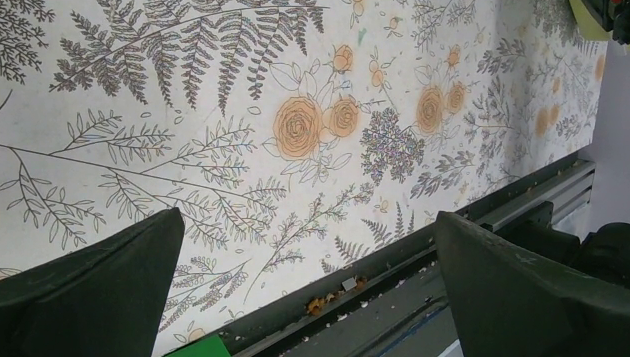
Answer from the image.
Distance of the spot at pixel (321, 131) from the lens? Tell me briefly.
Roughly 28.5 cm from the viewpoint.
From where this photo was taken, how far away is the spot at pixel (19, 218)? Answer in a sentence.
That's 17.8 cm.
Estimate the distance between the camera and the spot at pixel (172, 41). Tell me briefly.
About 20.5 cm from the camera.
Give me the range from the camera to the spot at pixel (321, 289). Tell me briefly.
Roughly 34.4 cm from the viewpoint.
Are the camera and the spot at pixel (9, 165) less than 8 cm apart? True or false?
false
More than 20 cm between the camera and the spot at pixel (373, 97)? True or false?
true
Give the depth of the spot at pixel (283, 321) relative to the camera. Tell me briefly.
Roughly 32.3 cm.
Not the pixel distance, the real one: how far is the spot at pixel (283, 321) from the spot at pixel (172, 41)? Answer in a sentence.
My estimate is 21.4 cm.
